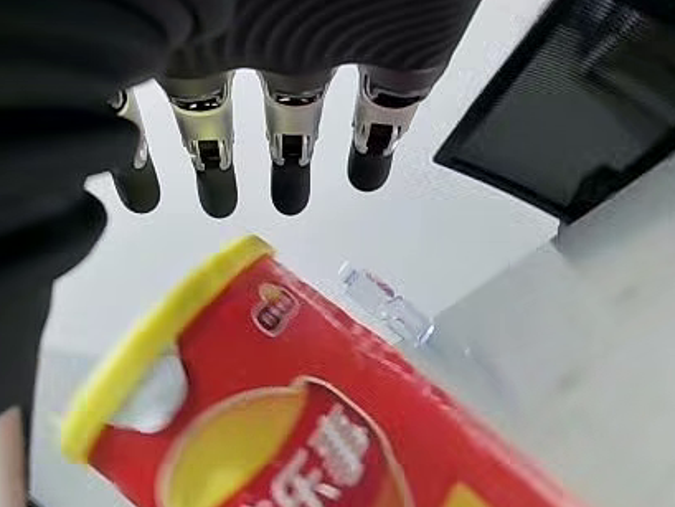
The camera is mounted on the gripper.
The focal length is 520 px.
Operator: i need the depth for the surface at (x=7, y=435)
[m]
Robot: It's 0.066 m away.
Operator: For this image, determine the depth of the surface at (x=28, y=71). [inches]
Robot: About 1.9 in from the camera.
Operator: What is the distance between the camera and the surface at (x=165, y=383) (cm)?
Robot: It's about 10.6 cm away.
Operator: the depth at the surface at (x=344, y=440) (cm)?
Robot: I'd say 10.6 cm.
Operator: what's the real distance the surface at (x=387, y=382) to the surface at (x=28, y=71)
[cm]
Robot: About 8.7 cm apart.
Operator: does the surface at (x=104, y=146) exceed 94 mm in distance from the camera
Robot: No
